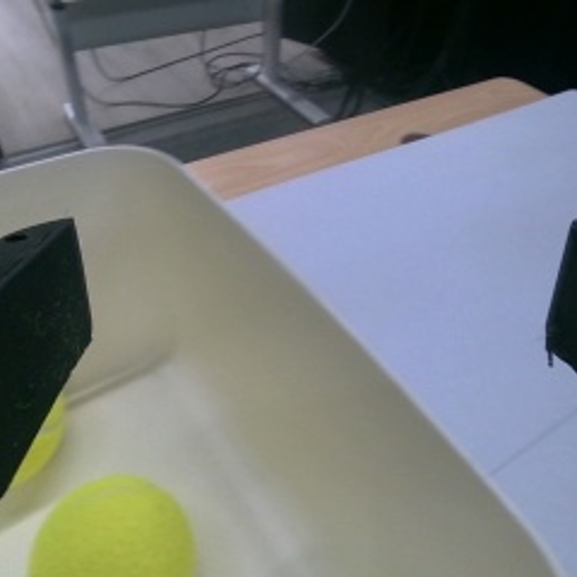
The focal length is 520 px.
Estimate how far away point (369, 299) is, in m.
0.386
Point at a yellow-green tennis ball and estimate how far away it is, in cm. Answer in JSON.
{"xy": [114, 532], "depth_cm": 23.3}
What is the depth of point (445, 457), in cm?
15.5
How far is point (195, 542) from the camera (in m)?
0.258
